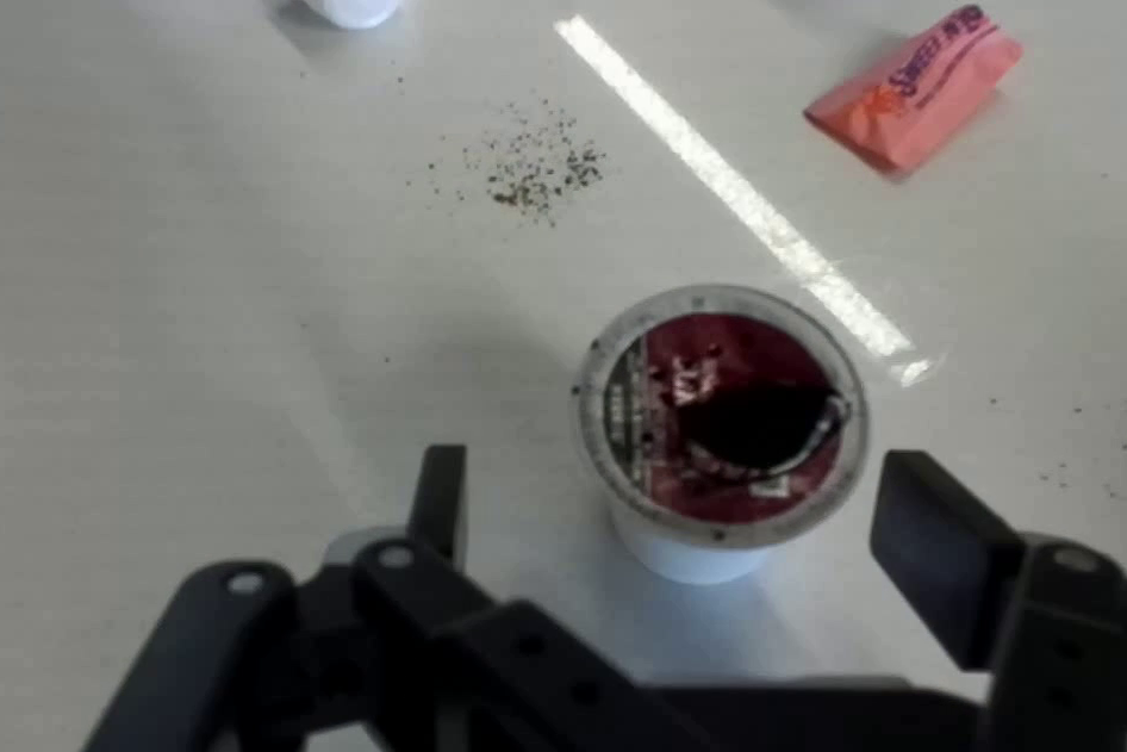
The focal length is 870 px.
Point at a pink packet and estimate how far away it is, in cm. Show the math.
Pixel: (906, 104)
Edges: (851, 147), (991, 22)
Size in pixels = sqrt((991 - 851)^2 + (147 - 22)^2) = 188 px
True size ≈ 4.8 cm
Distance from the camera = focal length * true size / size in pixels = 870 * 4.8 / 188 = 22.2 cm
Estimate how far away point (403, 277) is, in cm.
22.4
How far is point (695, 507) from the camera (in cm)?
14.2
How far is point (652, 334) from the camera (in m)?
0.158
